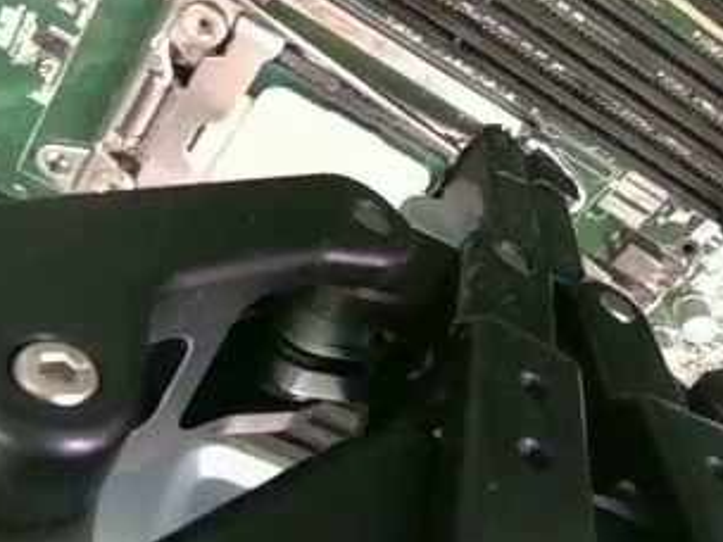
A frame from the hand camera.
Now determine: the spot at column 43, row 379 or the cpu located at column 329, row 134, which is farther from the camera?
My answer is the cpu located at column 329, row 134.

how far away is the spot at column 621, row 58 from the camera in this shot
Depth: 17.8 centimetres.

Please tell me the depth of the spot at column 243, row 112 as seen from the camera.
It's about 18.7 centimetres away.

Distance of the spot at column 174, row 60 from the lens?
The spot at column 174, row 60 sits about 18.5 centimetres away.

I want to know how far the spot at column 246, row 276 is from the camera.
9.4 centimetres or so.

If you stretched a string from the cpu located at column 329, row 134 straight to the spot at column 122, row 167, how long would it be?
Somewhere around 4.6 centimetres.

